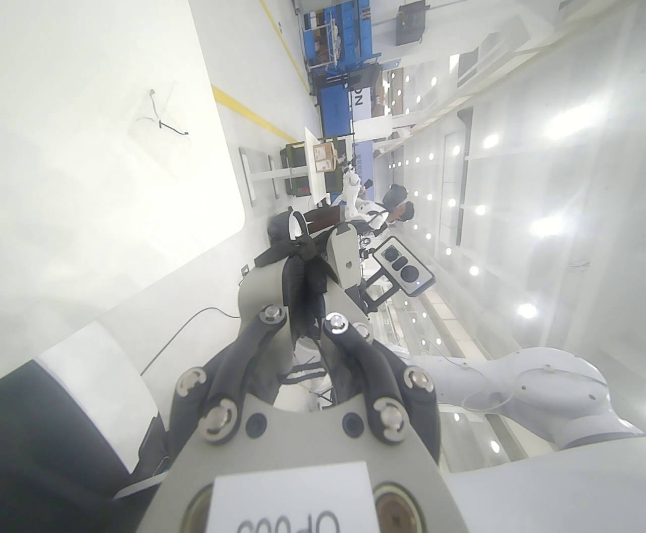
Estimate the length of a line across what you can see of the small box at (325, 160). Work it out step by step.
Real size ≈ 23.2 cm
Endpoints: (324, 143), (327, 171)
Apparent size = √((327 - 324)² + (171 - 143)²) = 28 px
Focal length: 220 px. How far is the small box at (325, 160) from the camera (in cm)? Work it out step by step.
Distance from the camera = focal length × real size / apparent size = 220 × 23.2 / 28 = 182.3 cm
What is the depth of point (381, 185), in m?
6.87
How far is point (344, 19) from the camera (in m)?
4.75
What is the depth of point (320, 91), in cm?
540.4
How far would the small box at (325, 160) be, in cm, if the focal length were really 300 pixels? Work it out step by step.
Distance from the camera = focal length × real size / apparent size = 300 × 23.2 / 28 = 248.6 cm
